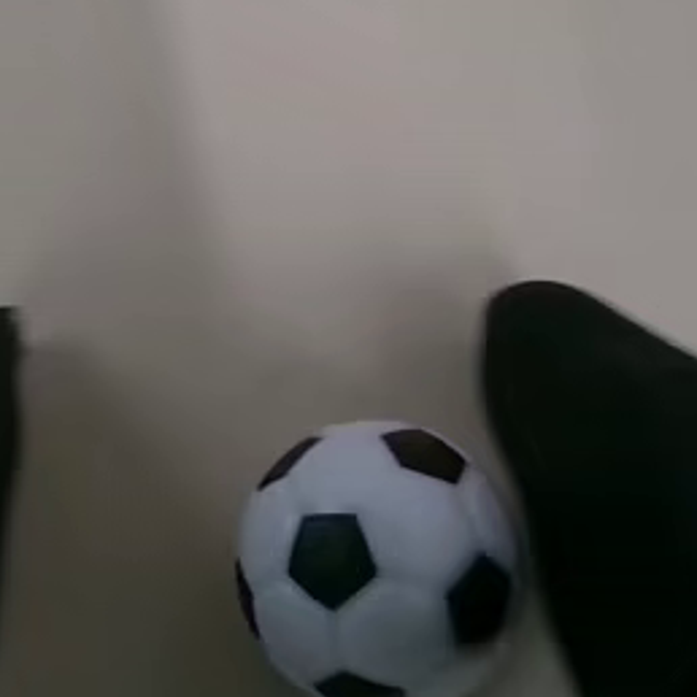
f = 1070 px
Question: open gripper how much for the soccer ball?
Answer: approximately 2.2 cm

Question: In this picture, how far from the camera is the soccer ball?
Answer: approximately 7.8 cm

